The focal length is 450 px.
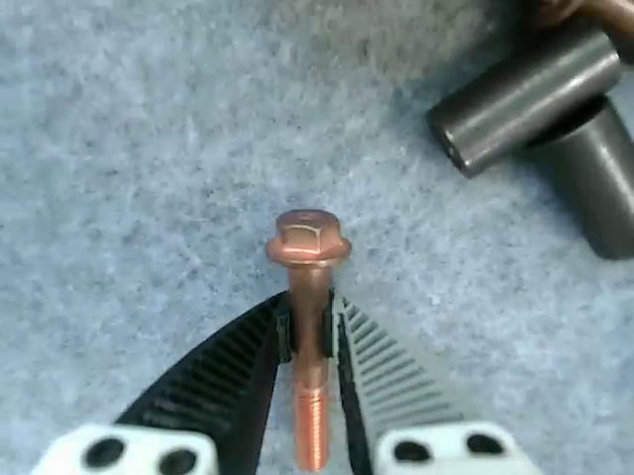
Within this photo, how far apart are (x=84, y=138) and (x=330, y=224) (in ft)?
0.205

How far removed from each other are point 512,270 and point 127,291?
10.2 cm

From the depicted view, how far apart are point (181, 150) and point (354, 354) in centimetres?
6.2

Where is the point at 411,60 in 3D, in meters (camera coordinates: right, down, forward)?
(0.021, -0.039, 0.099)

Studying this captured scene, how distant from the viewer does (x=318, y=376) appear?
120 millimetres

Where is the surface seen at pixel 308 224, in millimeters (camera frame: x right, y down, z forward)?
(-2, -3, 101)

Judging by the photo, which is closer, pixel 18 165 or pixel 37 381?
pixel 18 165

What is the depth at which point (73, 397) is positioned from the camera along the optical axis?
0.134m

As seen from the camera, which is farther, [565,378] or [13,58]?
[565,378]

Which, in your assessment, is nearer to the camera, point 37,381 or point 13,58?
point 13,58

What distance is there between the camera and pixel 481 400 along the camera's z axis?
12.8 centimetres

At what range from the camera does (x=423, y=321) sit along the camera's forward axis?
120 millimetres

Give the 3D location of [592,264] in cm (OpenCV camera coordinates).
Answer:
(6.9, 0.7, 11.3)

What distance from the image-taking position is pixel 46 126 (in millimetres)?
107

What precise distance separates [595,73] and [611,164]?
18 millimetres

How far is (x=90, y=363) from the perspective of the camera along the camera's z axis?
0.129m

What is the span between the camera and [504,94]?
0.289ft

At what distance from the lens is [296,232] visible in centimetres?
10.1

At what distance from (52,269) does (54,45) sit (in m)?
0.056

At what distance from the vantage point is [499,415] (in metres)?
0.129

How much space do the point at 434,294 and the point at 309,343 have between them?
0.115ft
